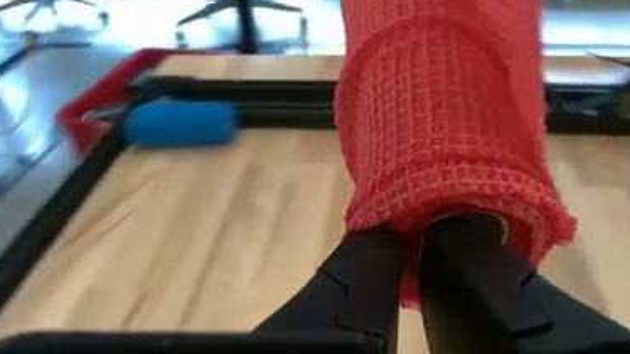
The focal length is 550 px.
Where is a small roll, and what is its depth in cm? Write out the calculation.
Location: (169, 123)
Opposite edges: (125, 123), (236, 123)
Apparent span = 236 - 125 = 111 px
Actual span ≈ 11.5 cm
Depth = focal length * actual span / apparent span = 550 * 11.5 / 111 = 57.0 cm
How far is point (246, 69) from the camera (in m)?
0.715
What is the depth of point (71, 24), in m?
3.277
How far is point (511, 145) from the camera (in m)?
0.100
